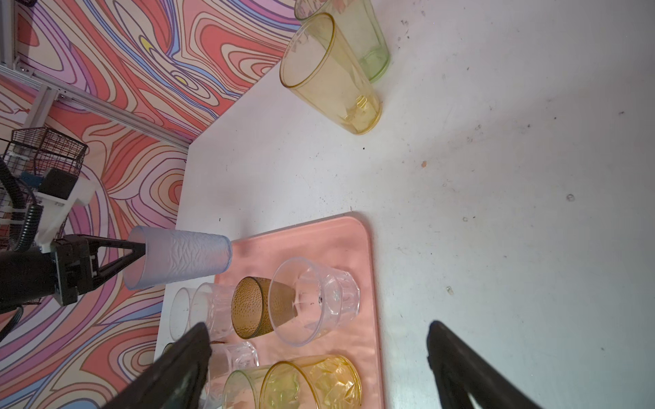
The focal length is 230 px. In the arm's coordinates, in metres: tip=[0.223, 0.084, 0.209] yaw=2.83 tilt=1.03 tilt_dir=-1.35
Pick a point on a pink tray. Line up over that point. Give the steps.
Pink tray: pixel (333, 242)
Spot straight below the gripper: (435, 311)
Offset right in the picture ≈ -0.124 m
Offset up in the picture ≈ 0.085 m
Picture right, in the arm's axes = (cos(yaw), sin(yaw)) = (cos(2.83), sin(2.83)) = (-0.952, 0.307)
Picture up, in the arm's axes = (-sin(yaw), cos(yaw)) = (-0.307, -0.952)
Move = offset right · picture right + offset up · picture up = -0.124 · (-0.952, 0.307) + 0.085 · (-0.307, -0.952) = (0.092, -0.119) m
Goal = tip + move = (0.223, 0.084) + (0.092, -0.119) = (0.315, -0.035) m
Distance to move = √(0.092² + (-0.119)²) = 0.150 m
Lined up already (within 0.02 m)? 0.150 ≥ 0.02, so no
